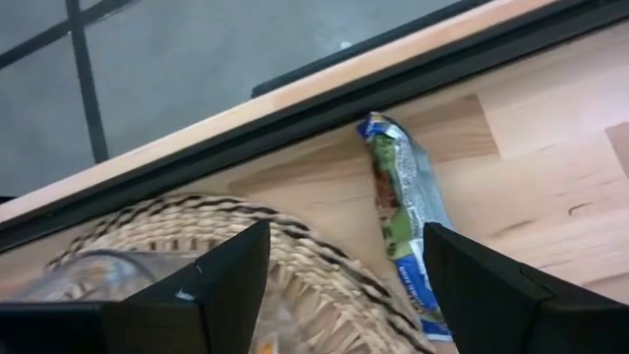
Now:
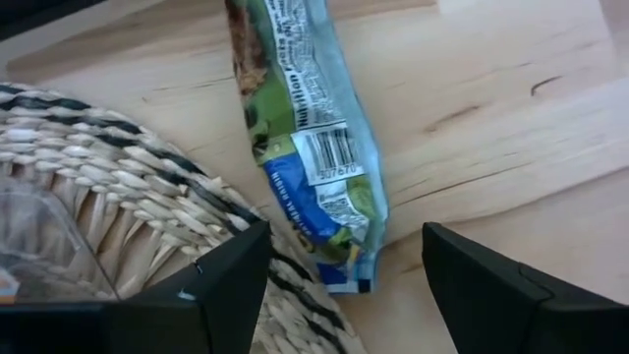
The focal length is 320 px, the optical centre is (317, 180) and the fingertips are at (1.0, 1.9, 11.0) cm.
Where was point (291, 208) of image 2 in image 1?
[411, 288]
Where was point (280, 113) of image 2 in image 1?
[404, 231]
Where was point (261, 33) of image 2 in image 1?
[395, 188]
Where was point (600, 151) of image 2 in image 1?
[624, 255]
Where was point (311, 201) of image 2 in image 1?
[422, 284]
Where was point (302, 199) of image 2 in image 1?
[417, 283]
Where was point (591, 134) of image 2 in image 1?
[617, 242]
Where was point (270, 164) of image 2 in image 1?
[398, 261]
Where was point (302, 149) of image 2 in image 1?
[415, 251]
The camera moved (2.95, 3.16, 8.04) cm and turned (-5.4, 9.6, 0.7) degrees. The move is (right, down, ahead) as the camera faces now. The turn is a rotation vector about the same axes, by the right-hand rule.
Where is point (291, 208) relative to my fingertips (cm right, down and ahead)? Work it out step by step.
In image 1: (411, 288)
Lens distortion: small
Without the rotation = (411, 288) rotated by (5.4, -9.6, -0.7) degrees = (354, 252)
Parallax in x = 354 - 291 = 63 px
Pixels from centre = 354 - 317 = 37 px
Depth = (focal length * move right - pixels from centre * move ahead) / parallax = (320 * 2.95 - 37 * 8.04) / 63 = (944 - 297.48) / 63 = 646.52 / 63 = 10.3 cm
Right of the camera = (x - centre x) * depth / focal length = (291 - 317) * 10.3 / 320 = -0.8 cm
Down from the camera = (y - centre y) * depth / focal length = (208 - 180) * 10.3 / 320 = 0.9 cm
Offset = (right, down, depth) - fingertips = (-0.8, 0.9, 10.3) - (1.0, 1.9, 11.0) = (-1.8, -1.0, -0.7) cm
Between the fingers? maybe
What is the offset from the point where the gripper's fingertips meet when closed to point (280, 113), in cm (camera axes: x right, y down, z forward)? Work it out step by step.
In image 1: (404, 231)
Lens distortion: small
Without the rotation = (404, 231) rotated by (5.4, -9.6, -0.7) degrees = (348, 199)
Parallax in y = 199 - 113 = 86 px
Pixels from centre = 199 - 180 = 19 px
Depth = (focal length * move down - pixels from centre * move ahead) / parallax = (320 * 3.16 - 19 * 8.04) / 86 = (1011.2 - 152.76) / 86 = 858.44 / 86 = 10.0 cm
Right of the camera = (x - centre x) * depth / focal length = (280 - 317) * 10.0 / 320 = -1.2 cm
Down from the camera = (y - centre y) * depth / focal length = (113 - 180) * 10.0 / 320 = -2.1 cm
Offset = (right, down, depth) - fingertips = (-1.2, -2.1, 10.0) - (1.0, 1.9, 11.0) = (-2.2, -4.0, -1.0) cm
Between the fingers? no
